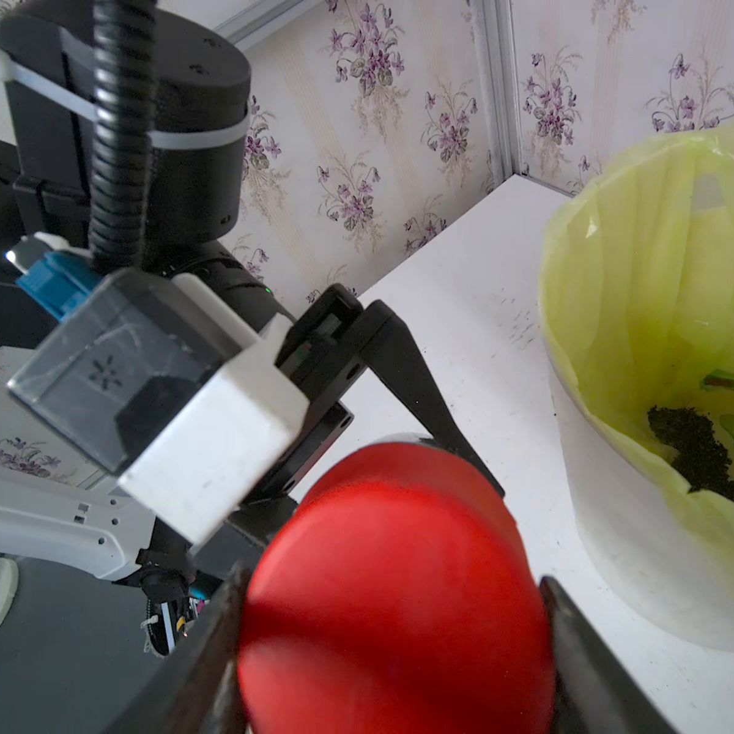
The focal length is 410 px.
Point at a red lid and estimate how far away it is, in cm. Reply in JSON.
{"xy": [395, 620], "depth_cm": 7.8}
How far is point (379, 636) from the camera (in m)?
0.078
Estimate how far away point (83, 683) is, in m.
0.505
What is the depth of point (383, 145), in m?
0.692
